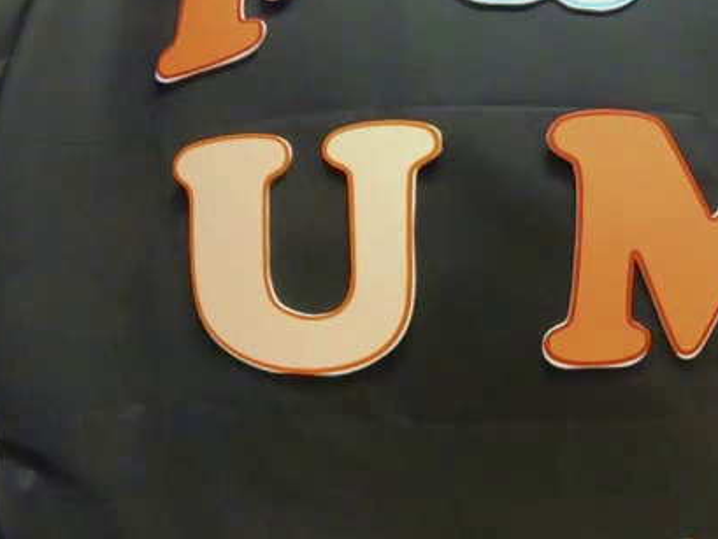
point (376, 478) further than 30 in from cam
No
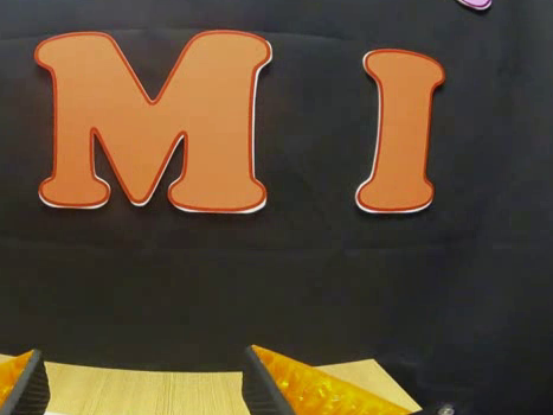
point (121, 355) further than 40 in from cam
No
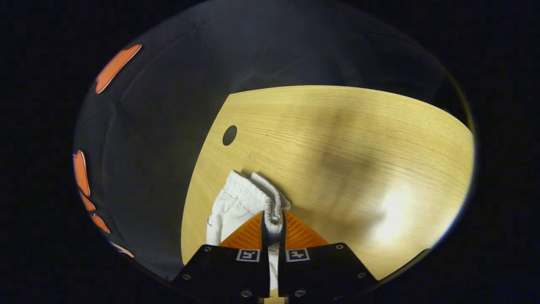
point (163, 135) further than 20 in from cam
No
